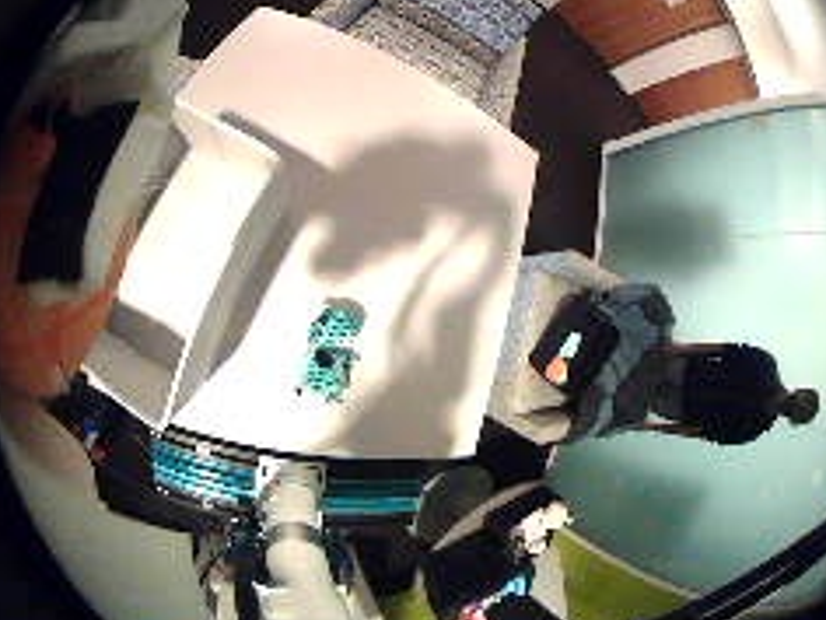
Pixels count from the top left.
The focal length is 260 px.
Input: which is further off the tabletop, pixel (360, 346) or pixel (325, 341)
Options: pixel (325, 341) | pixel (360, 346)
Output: pixel (325, 341)
